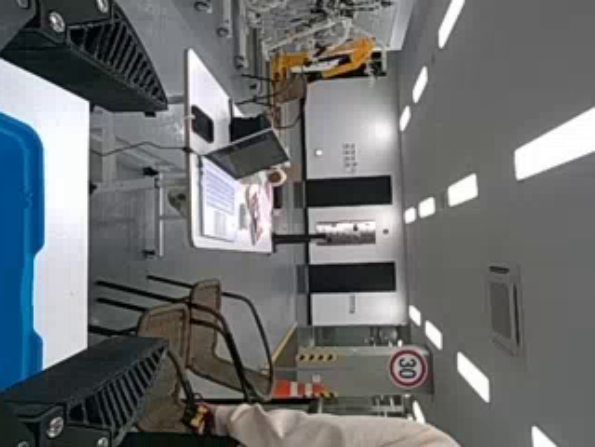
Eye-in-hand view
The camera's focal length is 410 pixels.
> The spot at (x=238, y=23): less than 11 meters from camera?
yes
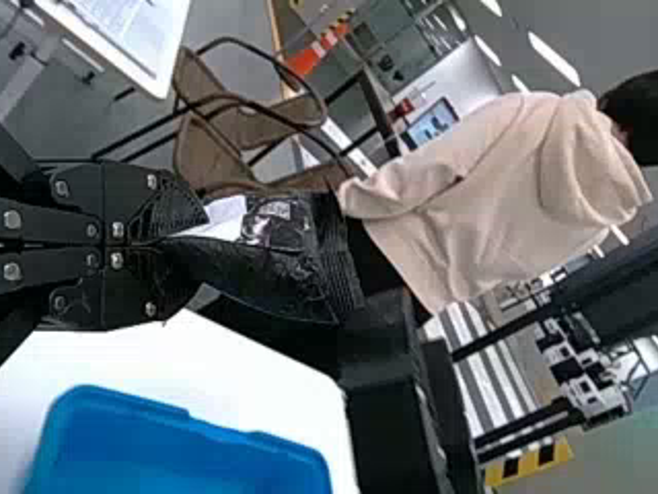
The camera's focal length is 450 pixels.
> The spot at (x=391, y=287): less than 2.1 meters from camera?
yes
